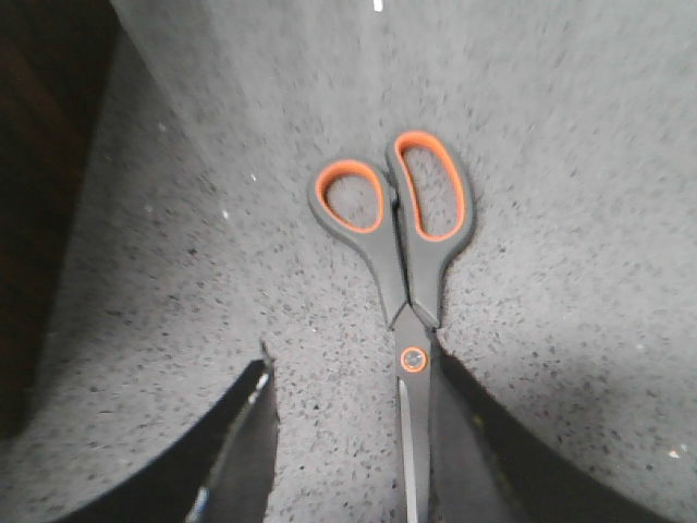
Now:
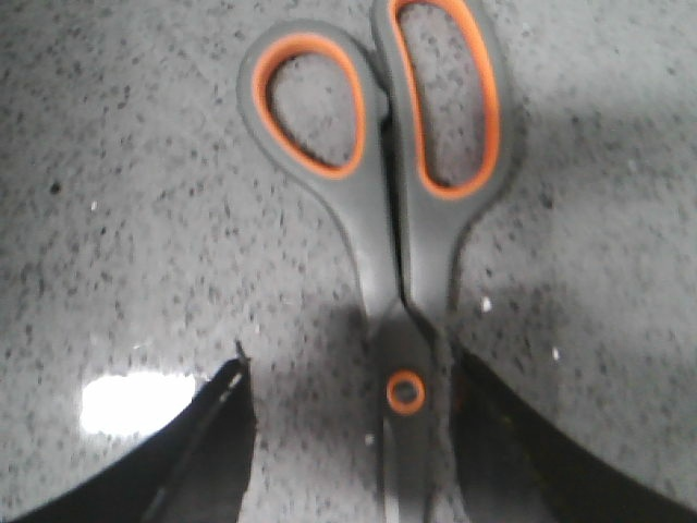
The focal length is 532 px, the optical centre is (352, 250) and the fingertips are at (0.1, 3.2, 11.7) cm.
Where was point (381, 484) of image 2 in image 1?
[399, 427]
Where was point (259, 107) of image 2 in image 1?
[320, 199]
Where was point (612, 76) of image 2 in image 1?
[536, 179]
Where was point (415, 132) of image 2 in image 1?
[413, 207]
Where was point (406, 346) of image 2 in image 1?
[413, 332]
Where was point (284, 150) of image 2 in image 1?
[334, 219]
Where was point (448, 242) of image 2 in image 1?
[437, 268]
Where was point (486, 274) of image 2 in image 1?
[465, 292]
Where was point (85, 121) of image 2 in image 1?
[215, 215]
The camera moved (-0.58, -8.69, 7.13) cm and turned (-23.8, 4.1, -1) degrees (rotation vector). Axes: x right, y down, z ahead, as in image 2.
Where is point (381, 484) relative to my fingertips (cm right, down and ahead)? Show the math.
In image 1: (399, 427)
Lens distortion: small
With the camera's turn undone = (399, 427) rotated by (23.8, -4.1, 1) degrees = (358, 200)
Disparity in y = 200 - 484 = -284 px
Pixels from centre = 200 - 250 = -50 px
Depth = (focal length * move down - pixels from centre * move ahead) / disparity = (532 * (-8.69) - (-50) * 7.13) / (-284) = (-4623.08 - (-356.5)) / (-284) = -4266.58 / (-284) = 15.0 cm
Right of the camera = (x - centre x) * depth / focal length = (381 - 352) * 15.0 / 532 = 0.8 cm
Down from the camera = (y - centre y) * depth / focal length = (484 - 250) * 15.0 / 532 = 6.6 cm
From the fingertips = (right, down, depth) - fingertips = (0.8, 6.6, 15.0) - (0.1, 3.2, 11.7) = (0.7, 3.4, 3.3) cm
Would closing now pinch that exact spot? no
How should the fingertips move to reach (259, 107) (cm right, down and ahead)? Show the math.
In image 1: (320, 199)
Lens distortion: small
With the camera's turn undone = (320, 199) rotated by (23.8, -4.1, 1) degrees = (277, -51)
Disparity in y = -51 - 107 = -158 px
Pixels from centre = -51 - 250 = -301 px
Depth = (focal length * move down - pixels from centre * move ahead) / disparity = (532 * (-8.69) - (-301) * 7.13) / (-158) = (-4623.08 - (-2146.13)) / (-158) = -2476.95 / (-158) = 15.7 cm
Right of the camera = (x - centre x) * depth / focal length = (259 - 352) * 15.7 / 532 = -2.7 cm
Down from the camera = (y - centre y) * depth / focal length = (107 - 250) * 15.7 / 532 = -4.2 cm
From the fingertips = (right, down, depth) - fingertips = (-2.7, -4.2, 15.7) - (0.1, 3.2, 11.7) = (-2.8, -7.4, 4.0) cm
Would closing now pinch that exact spot? no
